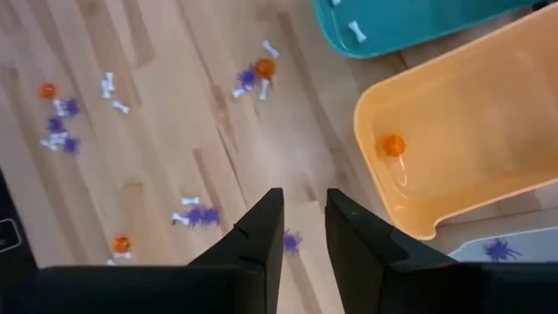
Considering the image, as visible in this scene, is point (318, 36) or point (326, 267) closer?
point (318, 36)

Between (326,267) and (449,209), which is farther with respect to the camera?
(326,267)

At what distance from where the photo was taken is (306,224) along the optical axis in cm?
36.0

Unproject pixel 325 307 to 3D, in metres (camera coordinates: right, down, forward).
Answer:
(0.058, 0.185, 0.364)

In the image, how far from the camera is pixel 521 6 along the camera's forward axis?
27.0 cm

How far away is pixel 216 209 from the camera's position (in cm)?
38.4

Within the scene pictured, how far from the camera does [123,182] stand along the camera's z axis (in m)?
0.412

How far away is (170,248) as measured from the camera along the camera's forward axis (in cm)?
40.5

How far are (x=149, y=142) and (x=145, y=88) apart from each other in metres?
0.071

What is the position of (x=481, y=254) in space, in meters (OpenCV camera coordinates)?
(0.219, 0.105, 0.315)

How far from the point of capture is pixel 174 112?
385mm

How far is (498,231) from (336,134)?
0.180m

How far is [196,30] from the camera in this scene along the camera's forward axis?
0.368 metres

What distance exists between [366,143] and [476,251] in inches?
7.05

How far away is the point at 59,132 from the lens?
42.7 cm

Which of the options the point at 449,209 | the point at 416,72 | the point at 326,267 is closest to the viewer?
the point at 416,72

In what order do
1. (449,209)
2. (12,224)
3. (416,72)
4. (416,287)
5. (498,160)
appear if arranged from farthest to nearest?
1. (12,224)
2. (498,160)
3. (449,209)
4. (416,72)
5. (416,287)

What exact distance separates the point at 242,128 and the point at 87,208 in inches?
10.44

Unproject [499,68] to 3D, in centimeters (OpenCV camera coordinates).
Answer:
(22.3, -9.0, 29.3)

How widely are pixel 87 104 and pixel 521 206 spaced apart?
0.549 m

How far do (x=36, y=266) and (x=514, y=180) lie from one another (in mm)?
650

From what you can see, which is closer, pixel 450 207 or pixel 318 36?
pixel 450 207

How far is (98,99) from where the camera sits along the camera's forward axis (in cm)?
40.8
